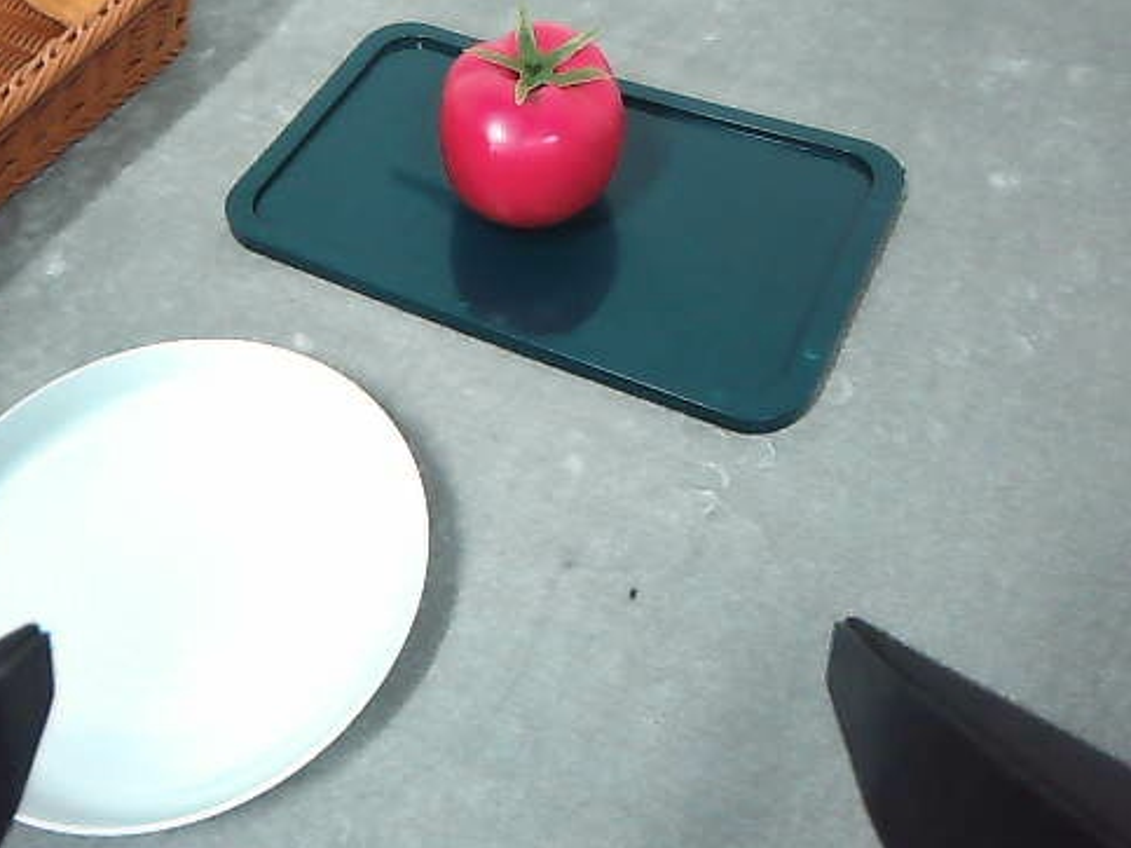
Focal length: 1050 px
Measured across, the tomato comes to 7.2 cm.
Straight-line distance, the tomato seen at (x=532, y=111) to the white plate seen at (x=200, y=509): 19.7 cm.
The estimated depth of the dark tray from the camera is 43.0 cm.
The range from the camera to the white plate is 38.7 cm.
